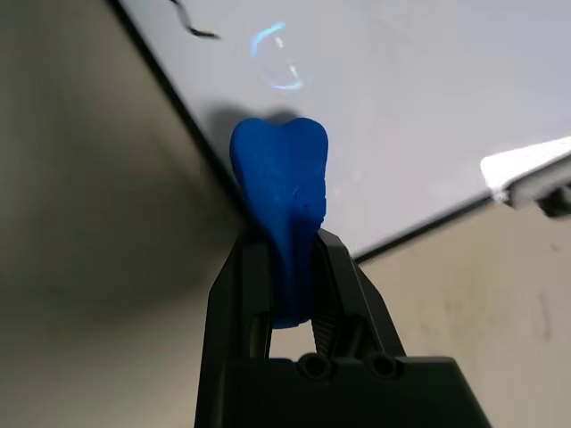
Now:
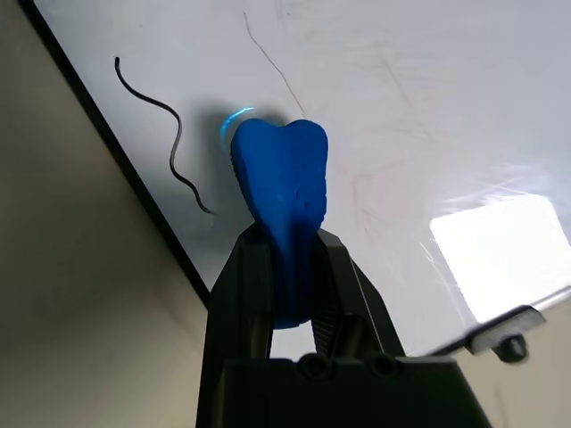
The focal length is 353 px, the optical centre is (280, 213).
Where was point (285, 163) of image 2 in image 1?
moved
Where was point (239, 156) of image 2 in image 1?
on the gripper
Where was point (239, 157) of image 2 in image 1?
on the gripper
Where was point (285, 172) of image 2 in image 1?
moved
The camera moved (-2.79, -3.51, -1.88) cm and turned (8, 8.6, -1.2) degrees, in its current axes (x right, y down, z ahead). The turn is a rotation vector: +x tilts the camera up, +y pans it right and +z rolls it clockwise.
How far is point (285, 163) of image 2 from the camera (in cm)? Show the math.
Match in image 1: it moved, so can't triangulate
Depth ≈ 12.2 cm
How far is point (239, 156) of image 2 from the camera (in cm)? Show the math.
Match in image 1: it moves with the camera, so can't triangulate
Depth ≈ 11.5 cm
